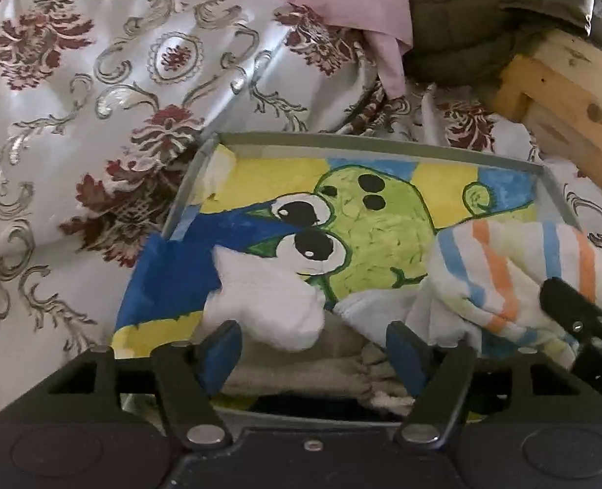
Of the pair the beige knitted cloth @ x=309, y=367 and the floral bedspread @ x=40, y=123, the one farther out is the floral bedspread.
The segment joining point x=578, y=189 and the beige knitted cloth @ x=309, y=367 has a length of 34.0 centimeters.
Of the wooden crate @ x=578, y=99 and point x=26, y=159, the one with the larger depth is the wooden crate @ x=578, y=99.
